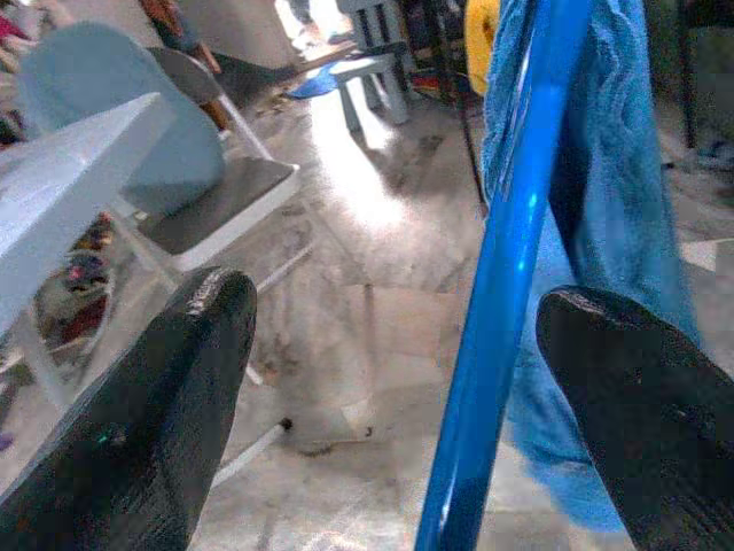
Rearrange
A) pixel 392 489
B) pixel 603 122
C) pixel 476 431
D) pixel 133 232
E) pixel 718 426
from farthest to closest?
pixel 133 232 → pixel 392 489 → pixel 603 122 → pixel 476 431 → pixel 718 426

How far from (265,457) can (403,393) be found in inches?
13.32

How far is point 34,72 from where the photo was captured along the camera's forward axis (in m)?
0.990

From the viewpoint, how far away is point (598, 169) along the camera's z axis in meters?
0.132

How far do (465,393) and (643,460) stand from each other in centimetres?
3.2

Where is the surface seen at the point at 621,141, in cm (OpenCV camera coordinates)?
(7.2, -3.9, 13.1)

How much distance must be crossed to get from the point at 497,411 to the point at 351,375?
3.479 ft

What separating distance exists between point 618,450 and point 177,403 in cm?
7.0

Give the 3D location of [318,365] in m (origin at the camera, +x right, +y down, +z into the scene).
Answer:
(-0.128, 0.225, 1.180)

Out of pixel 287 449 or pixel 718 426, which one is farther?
pixel 287 449

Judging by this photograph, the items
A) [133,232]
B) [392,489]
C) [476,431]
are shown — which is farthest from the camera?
[133,232]

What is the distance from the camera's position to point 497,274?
0.325 ft

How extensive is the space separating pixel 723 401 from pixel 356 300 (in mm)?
1261

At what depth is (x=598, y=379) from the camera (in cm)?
8.2

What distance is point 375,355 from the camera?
3.762ft

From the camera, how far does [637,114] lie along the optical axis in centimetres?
13.1

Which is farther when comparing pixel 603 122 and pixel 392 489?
pixel 392 489

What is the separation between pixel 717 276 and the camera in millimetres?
1001

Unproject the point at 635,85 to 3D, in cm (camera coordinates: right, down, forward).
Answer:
(7.5, -5.4, 12.9)

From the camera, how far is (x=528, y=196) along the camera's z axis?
0.106 metres

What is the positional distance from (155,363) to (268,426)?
43.18 inches

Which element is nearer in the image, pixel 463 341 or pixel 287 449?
pixel 463 341

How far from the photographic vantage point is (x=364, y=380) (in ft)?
3.613
